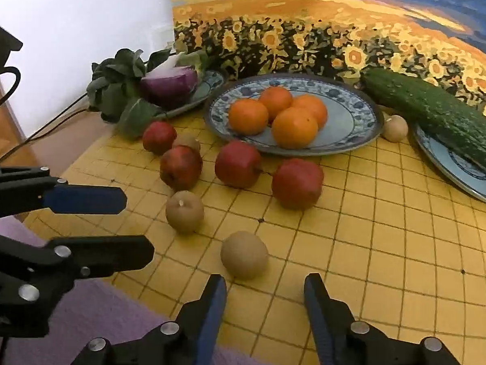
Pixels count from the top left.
### Would it be a mistake to say the red fruit at pixel (237,167) is farther from the camera than the sunflower painting?
Yes.

### Hit the blue-patterned plate at pixel (355,119) sideways toward the farthest side edge of the frame. Which way is that, left or right?
Left.

